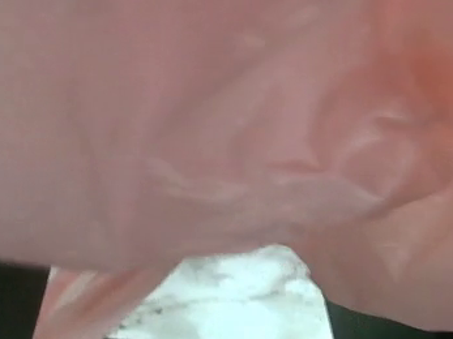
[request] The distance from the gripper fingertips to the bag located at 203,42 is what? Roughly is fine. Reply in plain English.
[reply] Right now, the bag located at 203,42 is 2 in from the gripper tips.
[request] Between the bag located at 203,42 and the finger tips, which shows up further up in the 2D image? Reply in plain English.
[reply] The bag located at 203,42 is further up in the 2D image.
